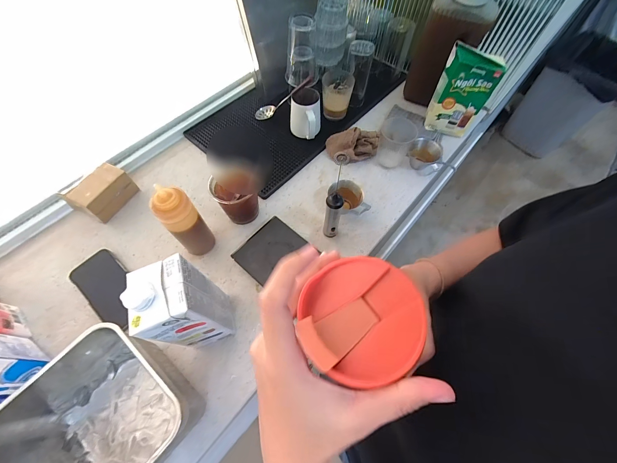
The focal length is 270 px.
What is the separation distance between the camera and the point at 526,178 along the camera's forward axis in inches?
63.42

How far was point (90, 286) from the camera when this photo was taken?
50.0 centimetres

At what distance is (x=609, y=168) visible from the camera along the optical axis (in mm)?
1612

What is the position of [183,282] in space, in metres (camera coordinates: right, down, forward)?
(-0.144, 0.058, 0.314)

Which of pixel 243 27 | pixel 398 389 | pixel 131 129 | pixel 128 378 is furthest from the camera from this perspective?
pixel 131 129

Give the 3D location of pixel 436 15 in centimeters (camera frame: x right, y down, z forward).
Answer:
(26.5, -44.9, 56.7)

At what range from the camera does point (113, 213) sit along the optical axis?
0.570 meters

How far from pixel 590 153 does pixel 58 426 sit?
8.014 feet

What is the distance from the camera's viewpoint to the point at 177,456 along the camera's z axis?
39.6 cm

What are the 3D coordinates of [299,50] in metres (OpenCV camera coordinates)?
(-0.022, -0.425, 0.643)

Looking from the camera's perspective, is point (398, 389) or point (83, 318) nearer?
point (398, 389)

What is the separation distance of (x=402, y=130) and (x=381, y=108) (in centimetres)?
14.8

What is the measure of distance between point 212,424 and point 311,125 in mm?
590

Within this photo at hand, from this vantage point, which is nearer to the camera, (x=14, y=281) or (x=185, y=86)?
(x=14, y=281)

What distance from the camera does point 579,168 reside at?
63.81 inches

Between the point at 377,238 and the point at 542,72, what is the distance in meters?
1.537

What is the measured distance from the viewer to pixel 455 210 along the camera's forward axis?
145.5 centimetres

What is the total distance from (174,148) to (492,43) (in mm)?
761

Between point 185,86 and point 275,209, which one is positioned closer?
point 275,209

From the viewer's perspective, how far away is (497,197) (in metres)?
1.625

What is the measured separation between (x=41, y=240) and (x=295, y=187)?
0.528 meters

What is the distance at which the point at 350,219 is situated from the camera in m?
0.586

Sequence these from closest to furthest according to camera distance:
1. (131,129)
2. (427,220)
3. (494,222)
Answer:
(131,129), (427,220), (494,222)
